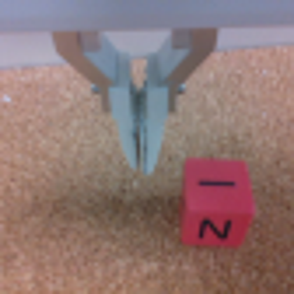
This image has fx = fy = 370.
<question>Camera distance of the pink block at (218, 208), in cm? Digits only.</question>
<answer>18.6</answer>
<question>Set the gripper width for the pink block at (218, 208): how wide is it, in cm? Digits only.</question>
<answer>3.5</answer>
